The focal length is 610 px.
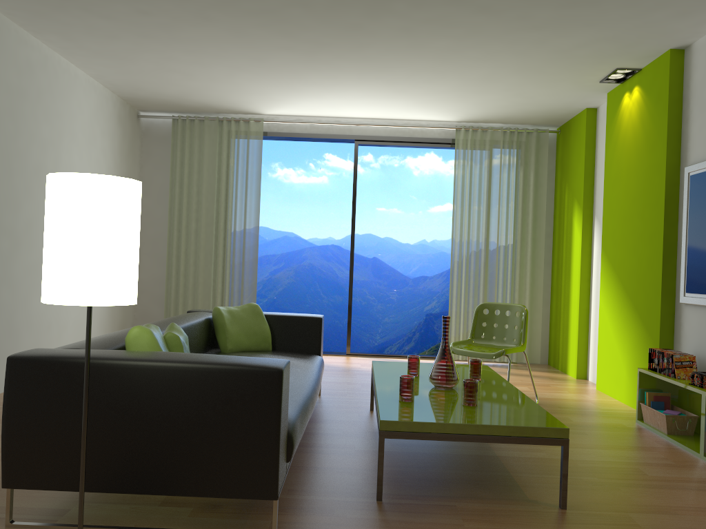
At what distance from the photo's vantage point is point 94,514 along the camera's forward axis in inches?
92.8

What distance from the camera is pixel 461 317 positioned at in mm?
6710

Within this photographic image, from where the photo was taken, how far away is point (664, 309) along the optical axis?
432 cm

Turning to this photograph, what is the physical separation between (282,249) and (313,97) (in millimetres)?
7139

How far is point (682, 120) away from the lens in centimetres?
433

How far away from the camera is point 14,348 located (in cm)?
450

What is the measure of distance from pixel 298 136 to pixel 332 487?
4.79 meters

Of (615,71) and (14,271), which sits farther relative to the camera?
(615,71)

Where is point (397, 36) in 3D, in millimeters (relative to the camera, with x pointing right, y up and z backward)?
(313, 1608, -4301)

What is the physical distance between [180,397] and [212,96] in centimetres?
449

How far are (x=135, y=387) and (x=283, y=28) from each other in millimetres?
2938

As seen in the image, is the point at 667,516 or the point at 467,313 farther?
the point at 467,313

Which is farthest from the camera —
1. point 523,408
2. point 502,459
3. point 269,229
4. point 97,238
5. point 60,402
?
point 269,229

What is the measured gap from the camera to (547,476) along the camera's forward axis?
3.02m

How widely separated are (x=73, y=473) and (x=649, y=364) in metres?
3.61

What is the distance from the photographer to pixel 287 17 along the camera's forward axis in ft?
13.3

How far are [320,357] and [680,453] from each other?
2.32m

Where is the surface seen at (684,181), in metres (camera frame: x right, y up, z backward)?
(2.28, 0.57, -4.21)

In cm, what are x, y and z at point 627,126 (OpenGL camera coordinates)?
(224, 113, -500)

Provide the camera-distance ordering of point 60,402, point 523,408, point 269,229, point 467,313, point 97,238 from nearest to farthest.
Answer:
point 97,238 < point 60,402 < point 523,408 < point 467,313 < point 269,229

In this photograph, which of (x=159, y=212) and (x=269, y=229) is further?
(x=269, y=229)

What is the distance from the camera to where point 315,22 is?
13.5ft

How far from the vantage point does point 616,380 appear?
5.02 metres
